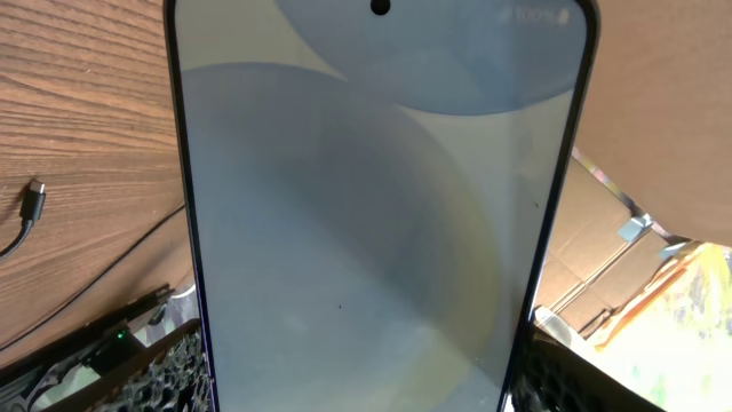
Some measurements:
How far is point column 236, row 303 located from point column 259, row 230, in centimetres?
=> approx. 1.9 centimetres
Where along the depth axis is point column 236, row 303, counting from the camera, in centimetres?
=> approx. 8.4 centimetres
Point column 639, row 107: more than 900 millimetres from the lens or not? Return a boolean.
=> false
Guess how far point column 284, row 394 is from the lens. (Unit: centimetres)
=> approx. 9.3 centimetres
